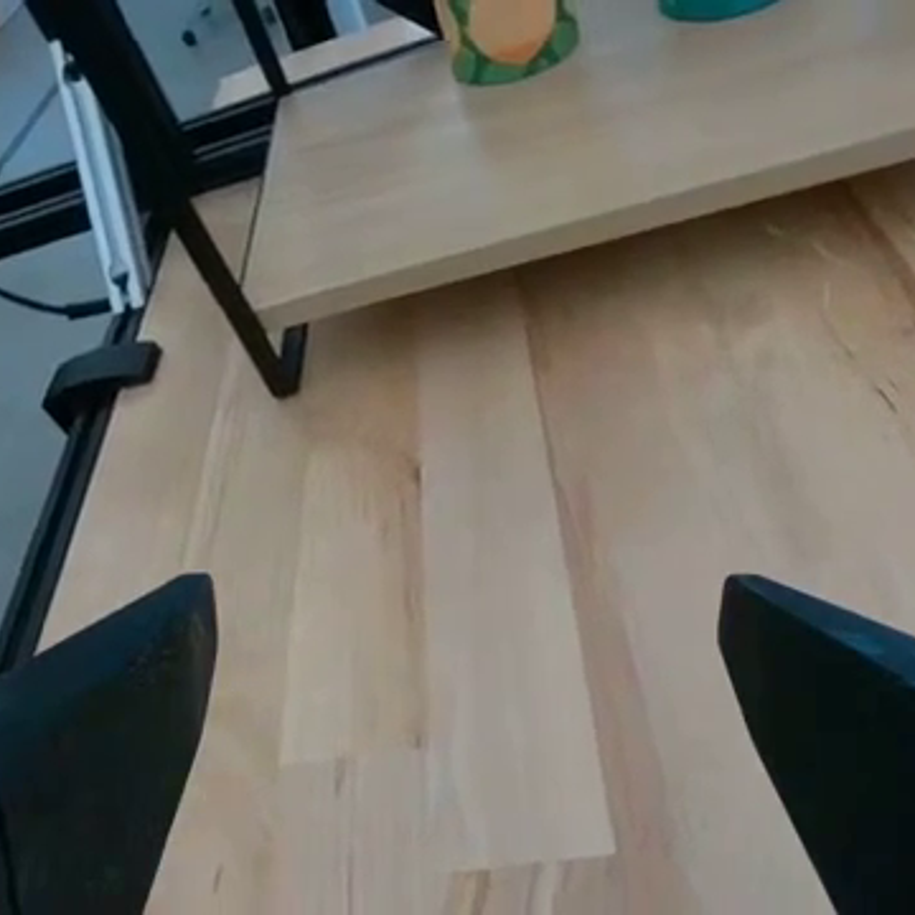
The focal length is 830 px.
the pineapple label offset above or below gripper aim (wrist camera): Up 10.6 cm
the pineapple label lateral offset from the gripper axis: Right 3.9 cm
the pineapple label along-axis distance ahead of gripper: 31.9 cm
